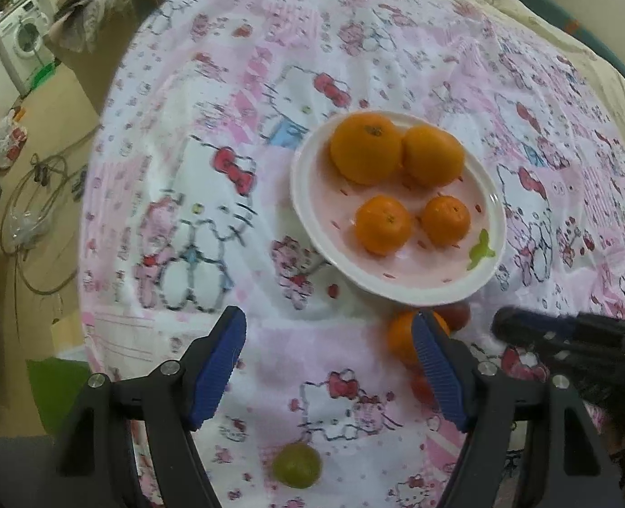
camera to point (442, 284) distance pls
Use mm. Digits only. Answer: 195
camera to the green grape at (297, 465) distance pls
Use mm. Digits only. Answer: 131
camera to point (271, 379) distance pls
Use mm. Digits only. Answer: 167
camera to point (482, 335) distance pls
Use mm. Digits only. Answer: 197
camera to point (172, 297) distance pls
Use mm. Digits only. Answer: 170
camera to point (396, 40) distance pls
Use mm. Digits only. Answer: 317
Can you tell how far point (321, 219) is from the camera in mm? Digits only. Answer: 212
